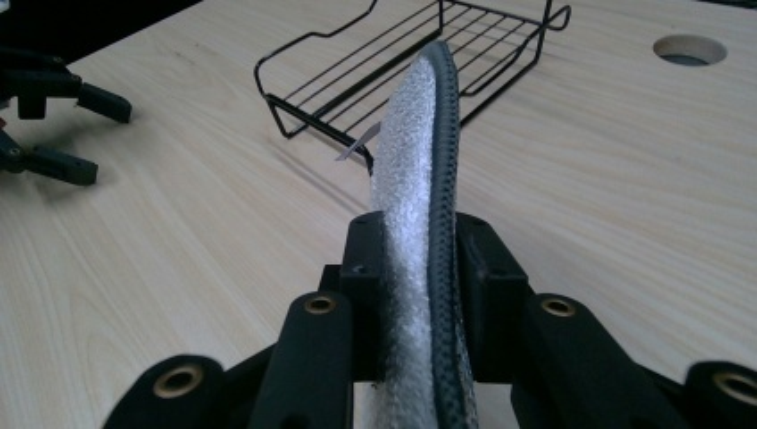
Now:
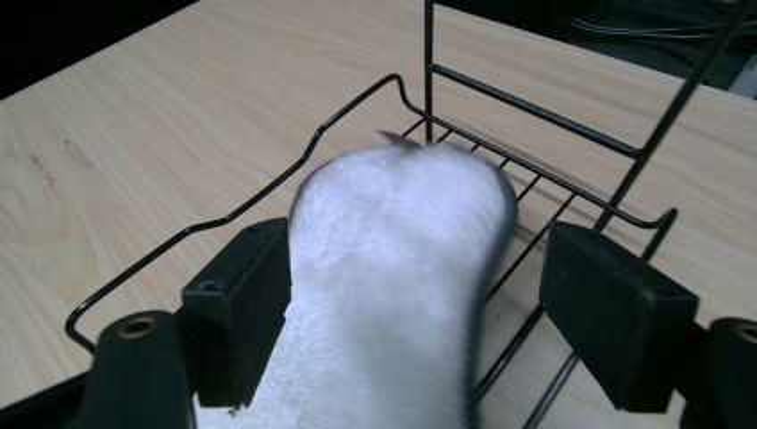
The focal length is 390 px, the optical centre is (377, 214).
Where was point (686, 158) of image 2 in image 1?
[603, 22]
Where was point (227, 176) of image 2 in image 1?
[311, 51]
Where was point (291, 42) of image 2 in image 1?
out of view
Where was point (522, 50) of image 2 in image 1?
out of view
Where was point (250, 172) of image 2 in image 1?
[326, 48]
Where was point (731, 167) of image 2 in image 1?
[629, 24]
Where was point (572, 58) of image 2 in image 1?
out of view
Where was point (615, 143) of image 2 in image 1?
out of view
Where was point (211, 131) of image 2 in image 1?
[296, 32]
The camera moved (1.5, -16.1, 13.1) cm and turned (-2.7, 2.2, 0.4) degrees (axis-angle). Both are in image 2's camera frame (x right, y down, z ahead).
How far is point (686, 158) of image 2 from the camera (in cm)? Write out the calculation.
Same point in image 1: (603, 22)
Lens distortion: small
Corrected for the turn = (603, 22) rotated by (2.7, -2.2, -0.4) degrees = (587, 1)
Parallax in y = 1 - 158 = -157 px
Pixels from centre = 1 - 214 = -213 px
Depth = (focal length · move down - pixels from centre · move ahead) / parallax = (390 · (-16.1) - (-213) · 13.1) / (-157) = (-6279 - (-2790.3)) / (-157) = -3488.7 / (-157) = 22.2 cm
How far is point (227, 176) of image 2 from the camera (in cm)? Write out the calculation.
Same point in image 1: (311, 51)
Lens distortion: small
Corrected for the turn = (311, 51) rotated by (2.7, -2.2, -0.4) degrees = (293, 28)
Parallax in y = 28 - 176 = -148 px
Pixels from centre = 28 - 214 = -186 px
Depth = (focal length · move down - pixels from centre · move ahead) / parallax = (390 · (-16.1) - (-186) · 13.1) / (-148) = (-6279 - (-2436.6)) / (-148) = -3842.4 / (-148) = 26.0 cm
